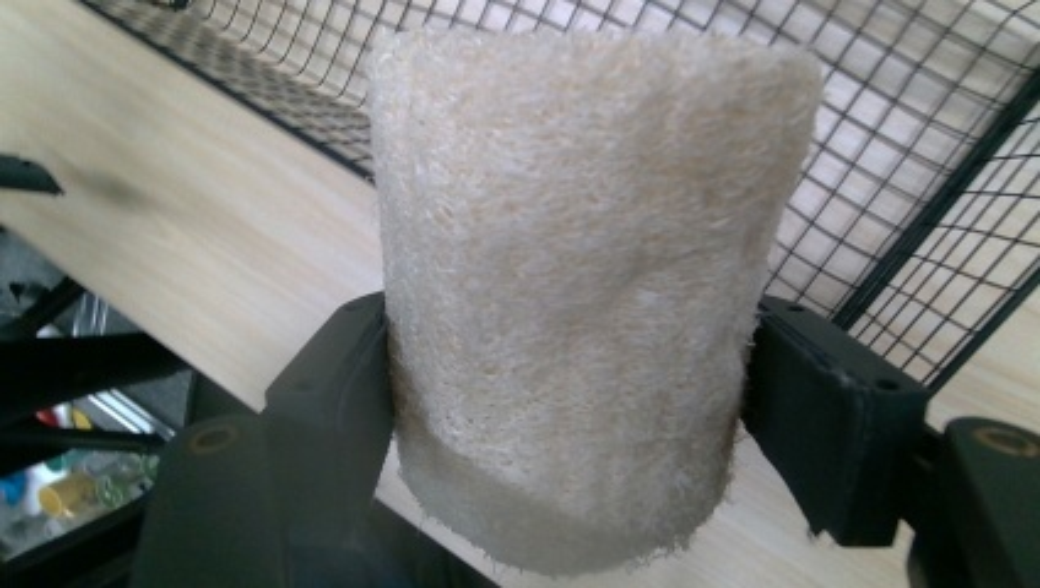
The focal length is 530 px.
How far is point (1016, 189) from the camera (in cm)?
19.0
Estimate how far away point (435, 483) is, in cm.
8.6
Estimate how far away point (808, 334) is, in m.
0.082
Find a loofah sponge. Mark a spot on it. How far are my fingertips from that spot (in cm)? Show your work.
Where the fingertips would meet: pixel (560, 334), depth ≈ 11.2 cm
Loofah sponge: pixel (589, 153), depth ≈ 5.9 cm
Forward = object depth - fingertip depth = 5.9 - 11.2 = -5.3 cm
Right of the fingertips ≈ -0.1 cm
Down from the fingertips ≈ -2.4 cm
Straight-line distance = sqrt(forward^2 + right^2 + down^2) = sqrt((-5.3)^2 + (-0.1)^2 + (-2.4)^2) = 5.8 cm
